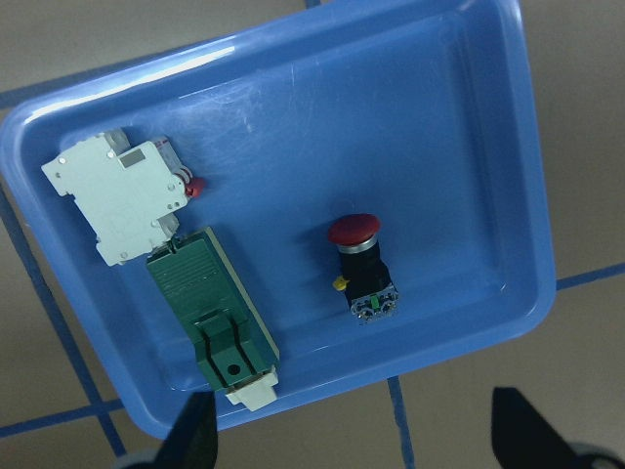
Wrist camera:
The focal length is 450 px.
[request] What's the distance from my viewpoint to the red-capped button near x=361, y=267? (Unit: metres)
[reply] 0.316
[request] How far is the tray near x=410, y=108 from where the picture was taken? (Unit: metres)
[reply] 0.317
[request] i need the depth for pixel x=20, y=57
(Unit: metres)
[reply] 0.281
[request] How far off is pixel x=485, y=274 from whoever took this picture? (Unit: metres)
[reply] 0.363
